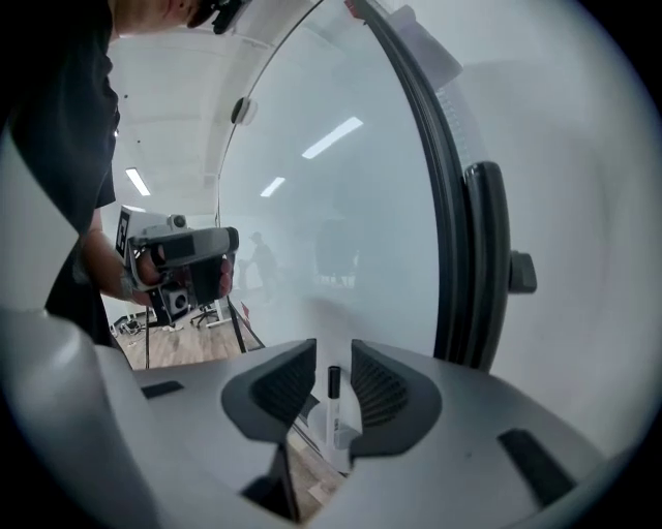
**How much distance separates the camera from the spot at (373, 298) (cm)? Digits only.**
13.8

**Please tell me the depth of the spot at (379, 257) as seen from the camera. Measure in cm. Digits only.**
12.8

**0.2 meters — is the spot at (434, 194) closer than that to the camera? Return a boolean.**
true

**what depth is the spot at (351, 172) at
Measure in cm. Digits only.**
13.4

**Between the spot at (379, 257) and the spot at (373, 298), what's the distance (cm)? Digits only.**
3.8

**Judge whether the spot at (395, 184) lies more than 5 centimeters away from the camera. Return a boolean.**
true

